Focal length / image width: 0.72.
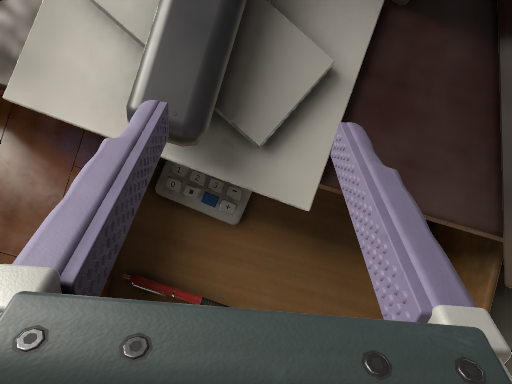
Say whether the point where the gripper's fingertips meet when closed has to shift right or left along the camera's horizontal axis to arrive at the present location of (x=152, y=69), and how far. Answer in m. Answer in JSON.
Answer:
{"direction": "left", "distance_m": 0.051}

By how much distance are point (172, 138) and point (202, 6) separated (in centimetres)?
7.0

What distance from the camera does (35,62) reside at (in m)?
0.229

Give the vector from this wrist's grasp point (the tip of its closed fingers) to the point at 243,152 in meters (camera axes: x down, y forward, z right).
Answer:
(0.003, 0.068, -0.006)

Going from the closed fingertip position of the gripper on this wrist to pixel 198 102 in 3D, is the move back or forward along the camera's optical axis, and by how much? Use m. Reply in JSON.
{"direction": "forward", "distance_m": 0.027}

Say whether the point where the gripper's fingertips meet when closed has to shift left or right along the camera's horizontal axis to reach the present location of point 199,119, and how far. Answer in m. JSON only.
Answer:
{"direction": "left", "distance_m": 0.028}

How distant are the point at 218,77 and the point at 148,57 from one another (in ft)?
0.121

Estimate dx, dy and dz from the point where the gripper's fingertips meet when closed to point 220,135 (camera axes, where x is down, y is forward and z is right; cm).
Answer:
(-0.7, 6.7, -2.1)

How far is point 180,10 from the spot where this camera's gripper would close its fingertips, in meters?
0.080

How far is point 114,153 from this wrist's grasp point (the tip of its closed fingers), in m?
0.066

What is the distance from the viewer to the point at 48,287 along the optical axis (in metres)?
0.073

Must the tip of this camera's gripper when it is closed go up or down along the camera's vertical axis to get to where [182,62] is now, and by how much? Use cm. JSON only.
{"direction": "up", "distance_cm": 3.9}

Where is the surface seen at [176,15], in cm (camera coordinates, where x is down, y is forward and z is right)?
(-9.1, 19.3, -4.1)

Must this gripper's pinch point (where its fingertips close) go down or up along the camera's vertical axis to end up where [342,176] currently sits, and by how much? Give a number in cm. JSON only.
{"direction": "down", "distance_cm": 2.2}

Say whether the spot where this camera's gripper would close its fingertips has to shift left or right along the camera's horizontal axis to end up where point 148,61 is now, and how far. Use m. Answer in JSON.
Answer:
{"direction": "left", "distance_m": 0.054}

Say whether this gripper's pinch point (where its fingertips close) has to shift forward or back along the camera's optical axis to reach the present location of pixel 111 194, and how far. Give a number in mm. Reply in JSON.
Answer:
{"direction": "back", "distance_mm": 64}

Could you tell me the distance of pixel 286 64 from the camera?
22.6cm

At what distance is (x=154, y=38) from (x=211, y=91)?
0.039m

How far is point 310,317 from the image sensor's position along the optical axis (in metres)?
0.064

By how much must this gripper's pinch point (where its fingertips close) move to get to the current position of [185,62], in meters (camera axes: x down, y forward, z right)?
(-0.039, 0.026, -0.035)
